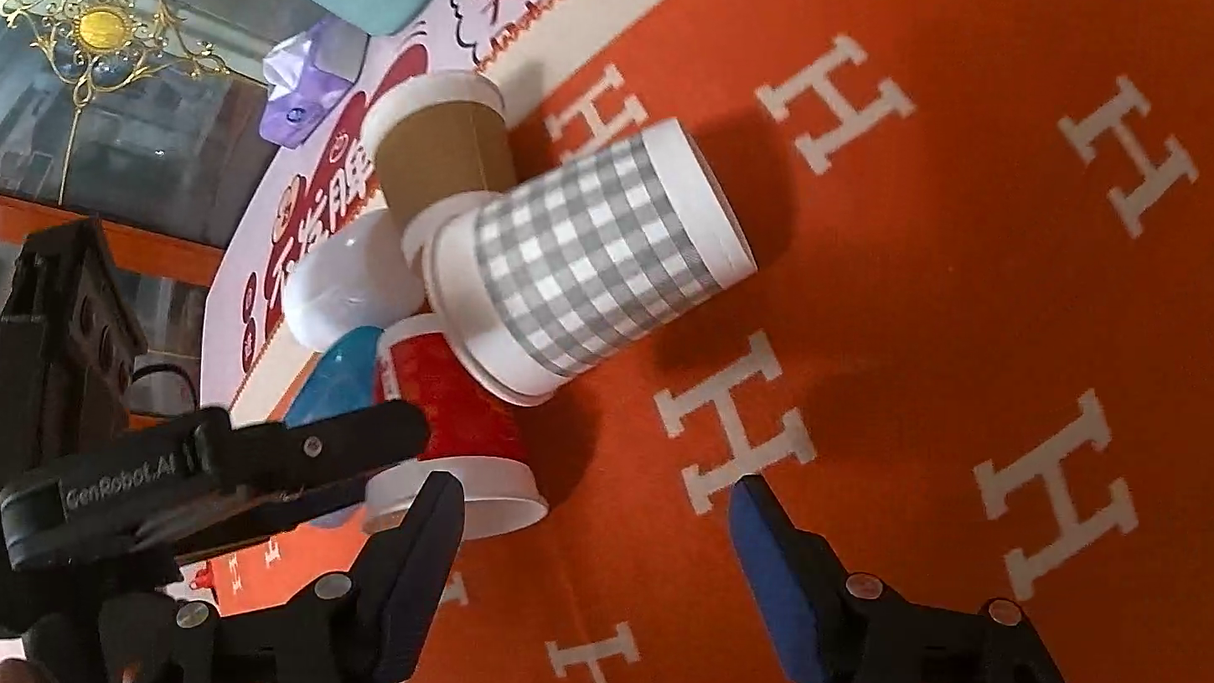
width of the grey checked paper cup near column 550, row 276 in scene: 2 inches
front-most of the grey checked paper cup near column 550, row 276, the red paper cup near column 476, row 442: The grey checked paper cup
